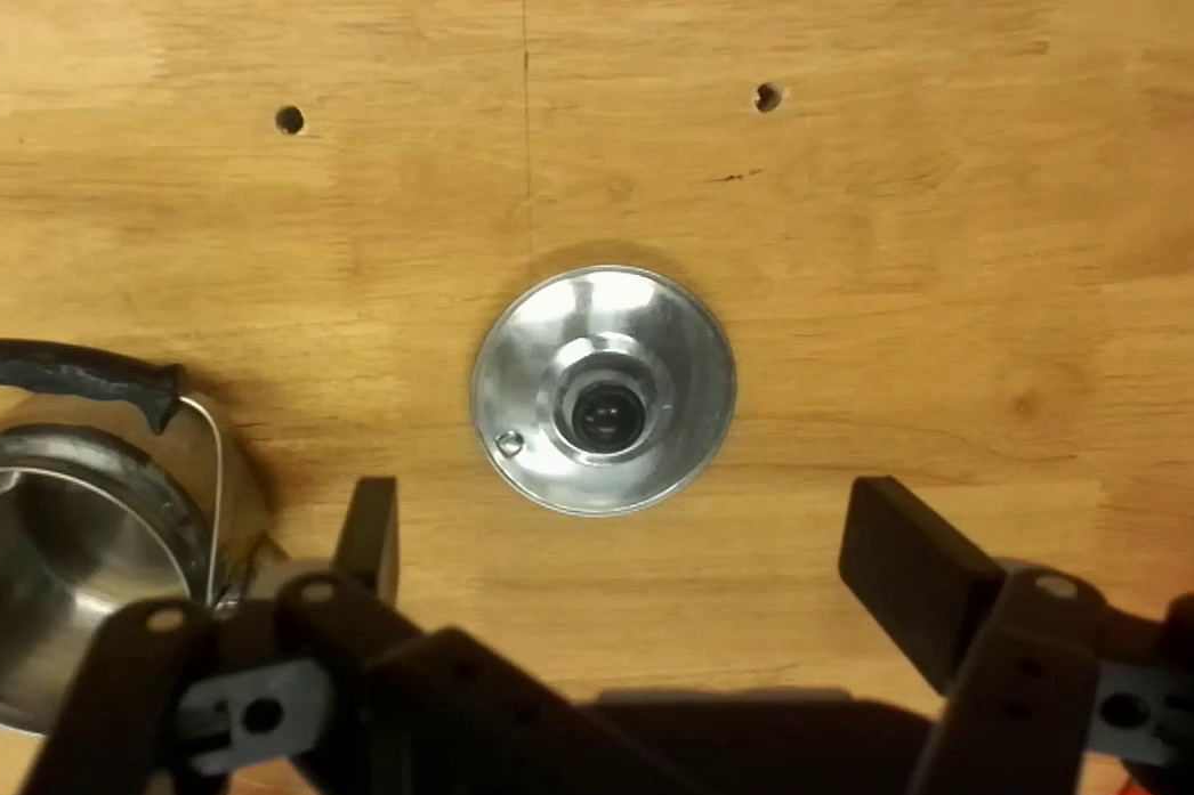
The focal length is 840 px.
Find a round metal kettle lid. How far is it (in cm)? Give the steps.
Position in the image: (604, 386)
Opposite edges: (485, 449), (722, 331)
Size in the image = sqrt((722 - 485)^2 + (449 - 331)^2) = 265 px
True size: about 9.5 cm
Depth = focal length * true size / size in the image = 840 * 9.5 / 265 = 30.1 cm
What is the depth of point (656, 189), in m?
0.288
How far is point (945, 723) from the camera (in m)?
0.080
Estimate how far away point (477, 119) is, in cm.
28.2
